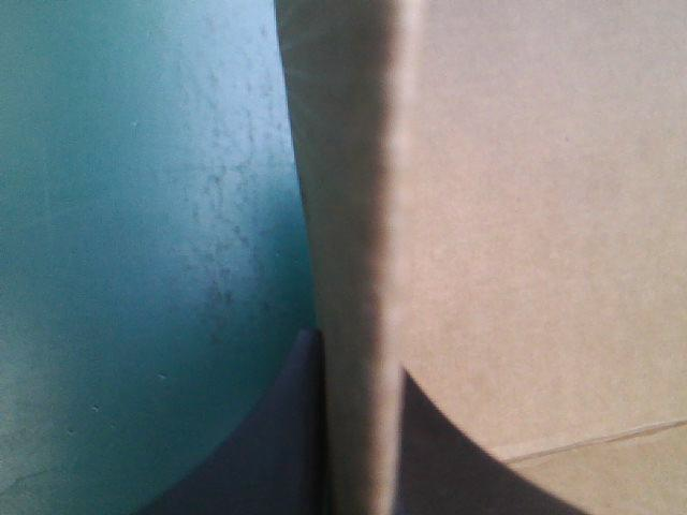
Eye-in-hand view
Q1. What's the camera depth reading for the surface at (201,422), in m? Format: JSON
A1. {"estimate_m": 0.243}

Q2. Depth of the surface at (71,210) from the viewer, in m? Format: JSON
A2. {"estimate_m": 0.247}

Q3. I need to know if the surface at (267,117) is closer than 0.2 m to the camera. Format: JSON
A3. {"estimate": false}

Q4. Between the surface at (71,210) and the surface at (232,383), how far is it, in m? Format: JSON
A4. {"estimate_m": 0.109}

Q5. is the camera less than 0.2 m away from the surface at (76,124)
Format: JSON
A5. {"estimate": false}

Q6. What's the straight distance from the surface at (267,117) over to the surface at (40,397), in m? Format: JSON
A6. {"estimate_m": 0.165}

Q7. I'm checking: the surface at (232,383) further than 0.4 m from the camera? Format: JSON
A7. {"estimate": false}

